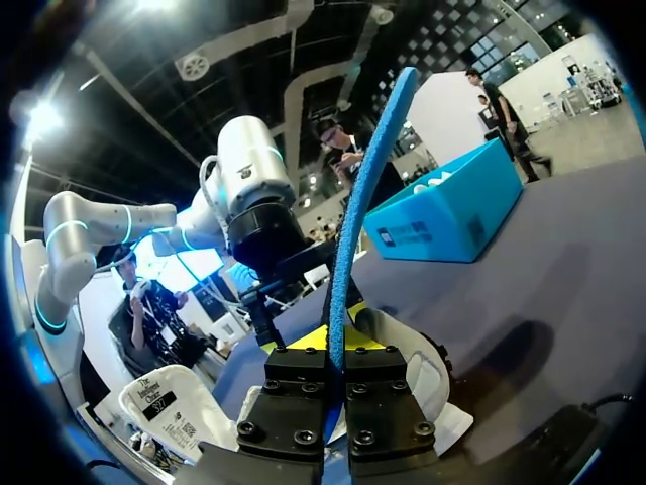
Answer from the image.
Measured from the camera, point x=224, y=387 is 41.0cm away.
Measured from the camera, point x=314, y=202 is 733.4cm away.
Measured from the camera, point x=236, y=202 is 24.1cm away.
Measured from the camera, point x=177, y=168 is 425.6cm away.
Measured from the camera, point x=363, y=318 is 13.8cm away.
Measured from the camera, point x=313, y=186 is 733.4cm away.
